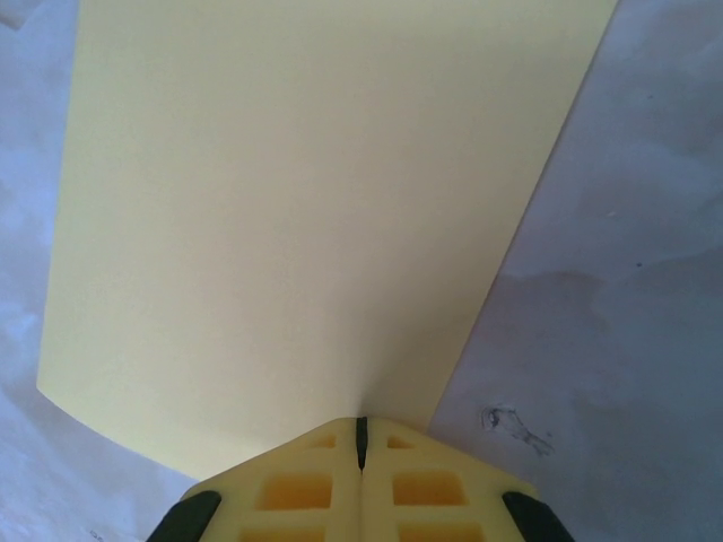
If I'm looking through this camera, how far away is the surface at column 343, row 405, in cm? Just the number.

9.4

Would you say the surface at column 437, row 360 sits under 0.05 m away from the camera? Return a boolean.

False

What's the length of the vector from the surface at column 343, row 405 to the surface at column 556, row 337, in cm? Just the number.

4.5

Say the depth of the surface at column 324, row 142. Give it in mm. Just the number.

83

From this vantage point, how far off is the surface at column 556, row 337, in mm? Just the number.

76

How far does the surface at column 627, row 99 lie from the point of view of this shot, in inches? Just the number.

2.6

